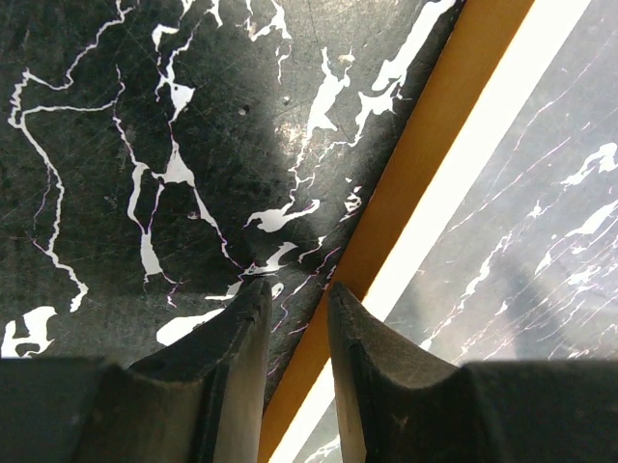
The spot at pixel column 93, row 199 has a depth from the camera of 10.5 cm.
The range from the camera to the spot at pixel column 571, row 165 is 16.1 cm.
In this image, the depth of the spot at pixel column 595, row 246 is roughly 21.2 cm.
